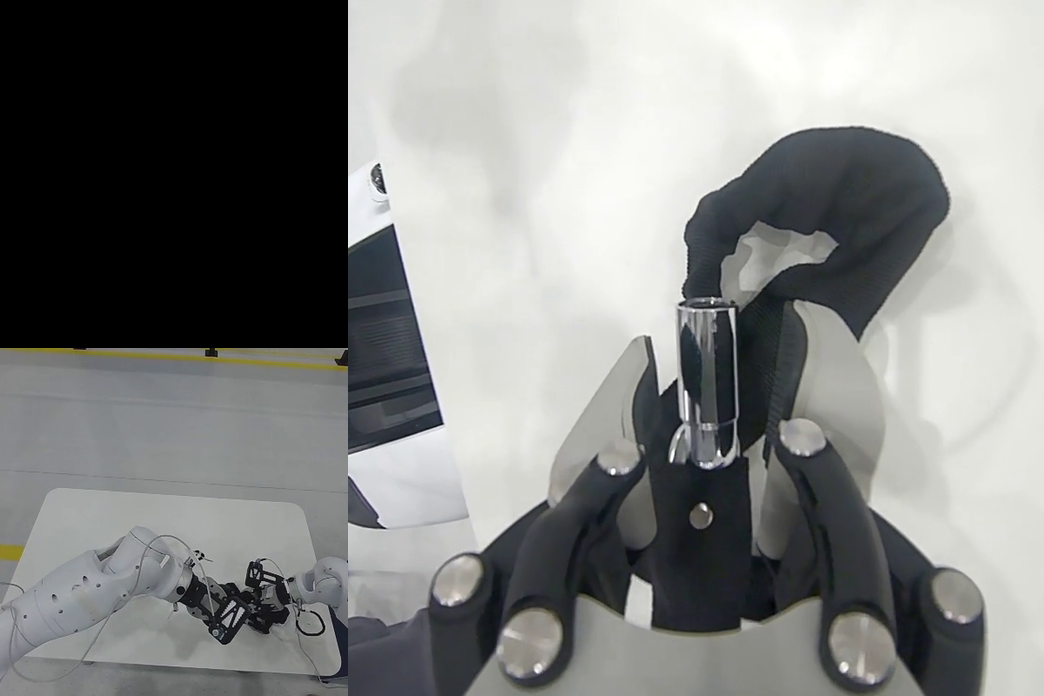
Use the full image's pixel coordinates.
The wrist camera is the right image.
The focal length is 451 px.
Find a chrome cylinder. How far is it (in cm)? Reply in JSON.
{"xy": [708, 386], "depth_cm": 10.7}
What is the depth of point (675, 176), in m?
0.171
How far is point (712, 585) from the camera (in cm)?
11.2
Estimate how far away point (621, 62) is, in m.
0.177
